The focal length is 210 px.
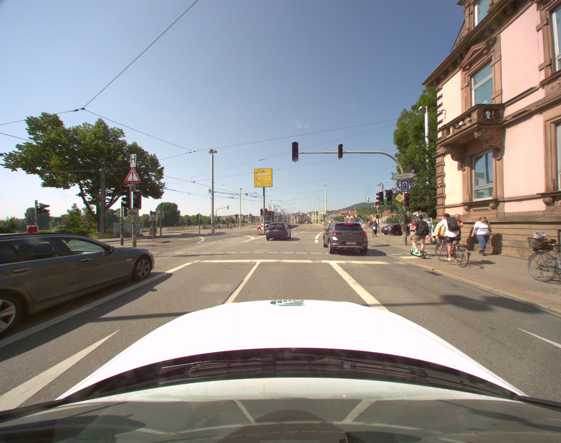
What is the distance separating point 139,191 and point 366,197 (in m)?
34.7

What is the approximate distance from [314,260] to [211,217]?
2746 cm

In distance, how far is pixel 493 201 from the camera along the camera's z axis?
9.13m

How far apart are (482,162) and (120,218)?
2288cm

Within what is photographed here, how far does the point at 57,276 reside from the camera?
3704mm

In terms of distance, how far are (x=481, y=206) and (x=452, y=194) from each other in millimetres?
1985

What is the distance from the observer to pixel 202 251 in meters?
11.6

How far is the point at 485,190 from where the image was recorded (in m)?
12.0

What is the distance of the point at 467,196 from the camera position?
10.6 m

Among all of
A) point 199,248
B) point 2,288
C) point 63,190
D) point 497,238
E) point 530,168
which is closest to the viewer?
point 2,288

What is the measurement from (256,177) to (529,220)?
23.0 metres

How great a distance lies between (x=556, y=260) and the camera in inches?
190

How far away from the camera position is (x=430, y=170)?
17.4 m

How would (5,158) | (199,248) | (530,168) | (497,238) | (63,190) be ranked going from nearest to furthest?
(530,168)
(497,238)
(199,248)
(5,158)
(63,190)

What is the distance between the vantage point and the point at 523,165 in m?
8.11

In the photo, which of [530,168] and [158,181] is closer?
[530,168]

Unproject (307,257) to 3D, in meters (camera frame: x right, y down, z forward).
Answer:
(0.98, 1.57, 8.95)

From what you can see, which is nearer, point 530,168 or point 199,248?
point 530,168

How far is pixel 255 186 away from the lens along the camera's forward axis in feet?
86.0

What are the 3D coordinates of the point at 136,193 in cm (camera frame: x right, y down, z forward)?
(-2097, -375, 2984)

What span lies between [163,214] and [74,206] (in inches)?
1684

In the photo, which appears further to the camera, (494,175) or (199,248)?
(199,248)

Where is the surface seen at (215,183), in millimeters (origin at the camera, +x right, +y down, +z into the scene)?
(-11024, -5837, 33323)
